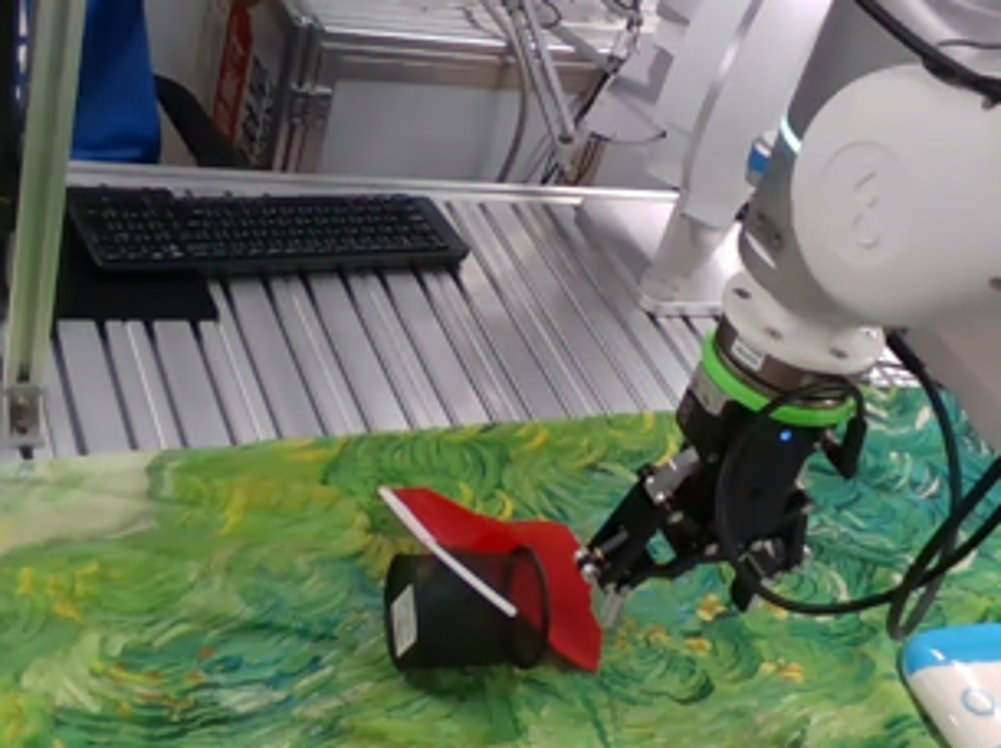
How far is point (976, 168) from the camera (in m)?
0.517
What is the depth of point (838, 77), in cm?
69.2
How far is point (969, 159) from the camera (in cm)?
51.9
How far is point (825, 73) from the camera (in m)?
0.701
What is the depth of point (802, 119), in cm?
71.7
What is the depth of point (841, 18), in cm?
68.9
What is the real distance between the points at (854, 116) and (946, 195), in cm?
5.1
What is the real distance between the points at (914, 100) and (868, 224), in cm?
4.8
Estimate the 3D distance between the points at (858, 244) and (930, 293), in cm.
3.4
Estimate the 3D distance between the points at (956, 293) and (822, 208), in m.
0.064
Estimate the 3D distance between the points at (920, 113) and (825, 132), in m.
0.043
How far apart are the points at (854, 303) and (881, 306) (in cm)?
1.3
